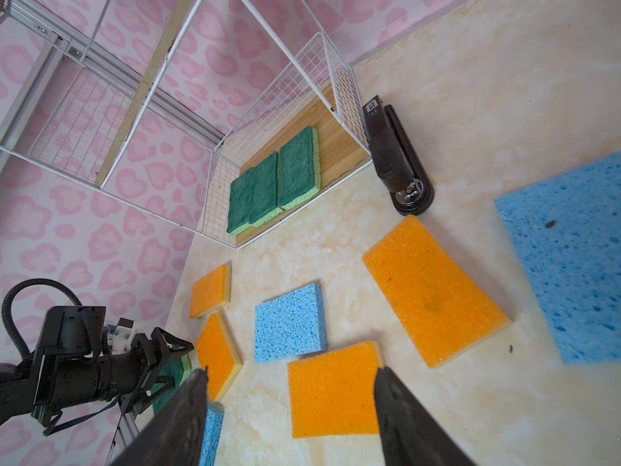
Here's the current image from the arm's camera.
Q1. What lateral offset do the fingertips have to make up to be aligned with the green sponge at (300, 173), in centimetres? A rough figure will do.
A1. The off-center distance of the green sponge at (300, 173) from the gripper centerline is 2 cm to the right.

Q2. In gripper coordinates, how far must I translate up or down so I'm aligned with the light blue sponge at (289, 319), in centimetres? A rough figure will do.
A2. For the arm to point straight at the light blue sponge at (289, 319), its up/down shift in the gripper frame is 16 cm down.

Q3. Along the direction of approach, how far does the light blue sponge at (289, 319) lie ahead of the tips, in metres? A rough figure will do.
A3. Along where the gripper points, the separation between its tips and the light blue sponge at (289, 319) is 0.20 m.

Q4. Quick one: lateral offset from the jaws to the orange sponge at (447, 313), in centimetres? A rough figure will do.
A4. Lining my fingers up with the orange sponge at (447, 313) takes a sideways move of 13 cm to the right.

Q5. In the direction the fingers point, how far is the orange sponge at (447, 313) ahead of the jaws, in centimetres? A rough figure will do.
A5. Along the gripper's pointing direction, the orange sponge at (447, 313) lies ahead of the fingertips by 10 cm.

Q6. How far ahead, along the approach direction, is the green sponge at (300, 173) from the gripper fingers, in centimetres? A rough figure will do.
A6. Projected onto the approach axis, the distance from the fingertips to the green sponge at (300, 173) comes to 33 cm.

